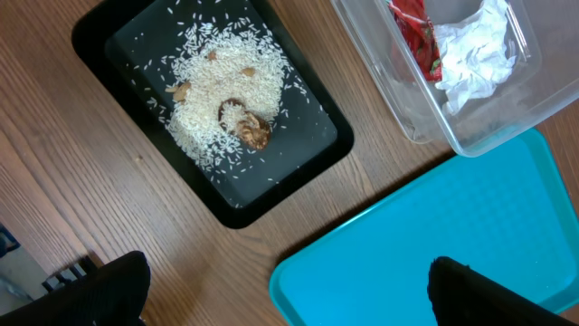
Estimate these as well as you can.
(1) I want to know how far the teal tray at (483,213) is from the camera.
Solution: Approximately 16.0 inches.
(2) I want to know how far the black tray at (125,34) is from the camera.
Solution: Approximately 12.6 inches.
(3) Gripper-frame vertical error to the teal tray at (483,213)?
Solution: Go 6.6 inches down.
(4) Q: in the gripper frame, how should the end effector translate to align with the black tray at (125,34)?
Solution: Jog 7.2 inches left and 2.3 inches up.
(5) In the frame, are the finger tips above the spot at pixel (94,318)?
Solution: Yes.
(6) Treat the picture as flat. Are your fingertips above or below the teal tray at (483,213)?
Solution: The fingertips appear below the teal tray at (483,213) in the picture.
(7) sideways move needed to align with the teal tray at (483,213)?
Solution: Around 10.5 inches right.
